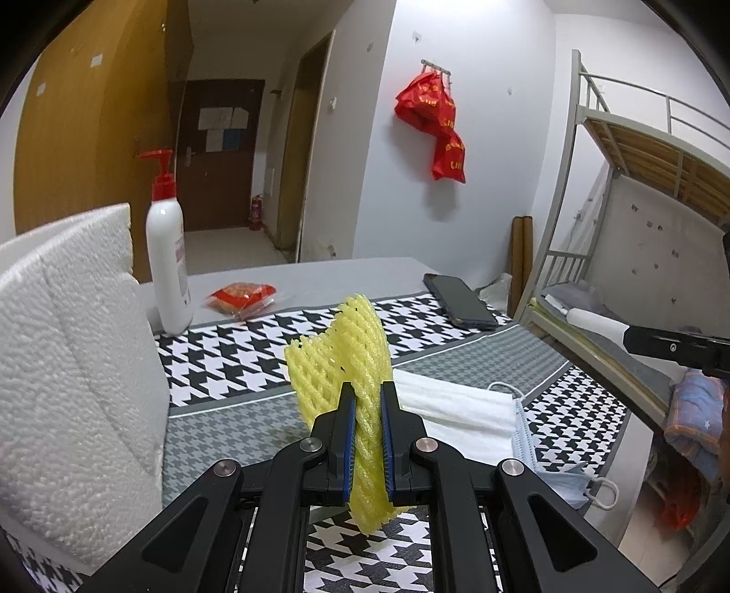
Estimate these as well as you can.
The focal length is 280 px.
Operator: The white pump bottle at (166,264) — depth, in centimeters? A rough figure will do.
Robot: 23
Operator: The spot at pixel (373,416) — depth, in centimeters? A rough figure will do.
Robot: 11
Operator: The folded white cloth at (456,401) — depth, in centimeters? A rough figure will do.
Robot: 22
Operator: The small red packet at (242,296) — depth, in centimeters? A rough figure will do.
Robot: 32
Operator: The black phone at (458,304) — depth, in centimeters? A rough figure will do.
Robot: 41
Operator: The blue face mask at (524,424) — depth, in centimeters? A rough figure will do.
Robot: 23
